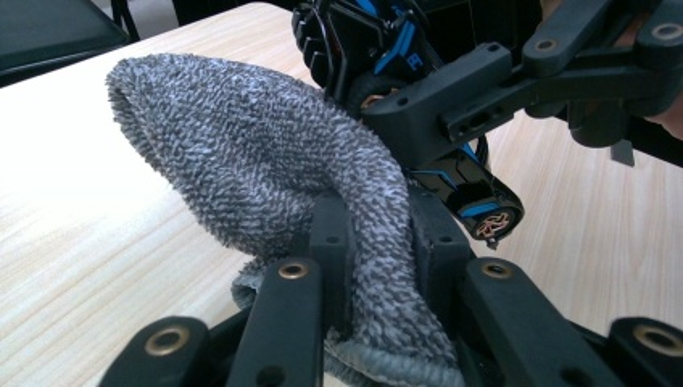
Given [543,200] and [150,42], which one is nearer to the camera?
[543,200]

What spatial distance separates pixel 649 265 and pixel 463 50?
248 millimetres

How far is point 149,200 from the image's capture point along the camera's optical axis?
0.828 ft

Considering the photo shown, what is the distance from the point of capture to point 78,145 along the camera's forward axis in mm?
279

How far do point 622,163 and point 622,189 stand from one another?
43 mm

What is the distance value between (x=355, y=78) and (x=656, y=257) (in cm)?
31.1

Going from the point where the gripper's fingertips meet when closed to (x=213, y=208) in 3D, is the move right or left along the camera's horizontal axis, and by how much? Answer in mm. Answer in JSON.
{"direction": "left", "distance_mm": 45}

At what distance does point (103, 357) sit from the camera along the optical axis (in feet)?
0.599

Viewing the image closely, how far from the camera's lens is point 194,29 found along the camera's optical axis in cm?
43.1

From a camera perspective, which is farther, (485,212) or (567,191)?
(567,191)

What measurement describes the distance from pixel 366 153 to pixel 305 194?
0.025 meters

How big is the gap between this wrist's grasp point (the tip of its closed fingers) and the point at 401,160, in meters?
0.029

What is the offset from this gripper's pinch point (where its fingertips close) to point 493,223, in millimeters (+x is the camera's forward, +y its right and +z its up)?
(42, 58, -6)

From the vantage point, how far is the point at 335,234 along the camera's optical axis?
79mm

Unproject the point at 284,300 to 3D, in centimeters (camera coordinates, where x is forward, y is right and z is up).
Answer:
(6.3, -1.0, -1.9)

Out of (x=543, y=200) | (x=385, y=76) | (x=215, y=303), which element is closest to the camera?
(x=385, y=76)

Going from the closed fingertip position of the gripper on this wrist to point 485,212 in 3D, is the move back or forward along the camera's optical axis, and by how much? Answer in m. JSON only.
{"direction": "forward", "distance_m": 0.035}

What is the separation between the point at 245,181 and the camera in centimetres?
9.9

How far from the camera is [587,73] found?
0.085 m

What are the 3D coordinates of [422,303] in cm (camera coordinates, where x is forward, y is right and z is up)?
(7.6, 1.8, -2.4)

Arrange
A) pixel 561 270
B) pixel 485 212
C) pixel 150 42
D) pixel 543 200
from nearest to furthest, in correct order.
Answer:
1. pixel 485 212
2. pixel 561 270
3. pixel 543 200
4. pixel 150 42

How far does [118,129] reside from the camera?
0.297m

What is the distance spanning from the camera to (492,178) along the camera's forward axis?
0.141 metres

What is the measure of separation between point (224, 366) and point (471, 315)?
4.8cm

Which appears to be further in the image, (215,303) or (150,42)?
(150,42)

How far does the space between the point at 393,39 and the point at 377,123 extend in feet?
0.074

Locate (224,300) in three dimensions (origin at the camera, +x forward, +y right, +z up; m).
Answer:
(0.211, -0.071, -0.064)
